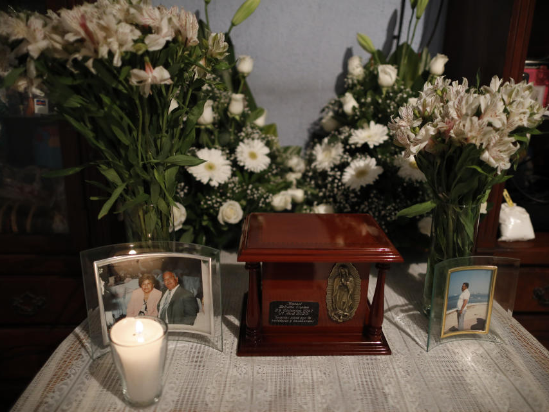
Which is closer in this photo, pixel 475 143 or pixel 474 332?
pixel 475 143

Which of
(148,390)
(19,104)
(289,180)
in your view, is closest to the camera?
(148,390)

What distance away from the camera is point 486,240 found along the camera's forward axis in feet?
3.71

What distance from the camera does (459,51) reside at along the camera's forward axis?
1278mm

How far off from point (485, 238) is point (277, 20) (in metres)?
0.98

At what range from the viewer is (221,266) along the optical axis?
1189mm

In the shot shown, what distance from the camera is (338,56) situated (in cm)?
142

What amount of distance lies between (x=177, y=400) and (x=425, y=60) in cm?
121

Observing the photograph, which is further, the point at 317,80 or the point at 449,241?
the point at 317,80

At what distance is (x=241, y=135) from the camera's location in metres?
1.25

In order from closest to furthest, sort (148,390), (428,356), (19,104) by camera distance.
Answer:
1. (148,390)
2. (428,356)
3. (19,104)

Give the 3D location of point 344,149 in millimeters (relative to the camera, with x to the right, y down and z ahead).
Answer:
(230, -186, 1305)

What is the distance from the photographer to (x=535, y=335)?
4.06 feet

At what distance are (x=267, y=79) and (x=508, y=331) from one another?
1.08 meters

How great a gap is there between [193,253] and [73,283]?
592 millimetres

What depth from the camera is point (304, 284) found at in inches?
32.7

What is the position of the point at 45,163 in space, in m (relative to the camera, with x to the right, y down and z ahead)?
(-0.63, -0.12, 1.13)

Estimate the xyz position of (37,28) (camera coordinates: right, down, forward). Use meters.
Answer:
(-0.38, -0.28, 0.66)

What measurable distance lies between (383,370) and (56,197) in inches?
37.9

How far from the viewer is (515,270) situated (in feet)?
2.84

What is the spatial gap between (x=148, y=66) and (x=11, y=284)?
887mm

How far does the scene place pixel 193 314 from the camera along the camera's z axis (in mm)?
849

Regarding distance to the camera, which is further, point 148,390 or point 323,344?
point 323,344
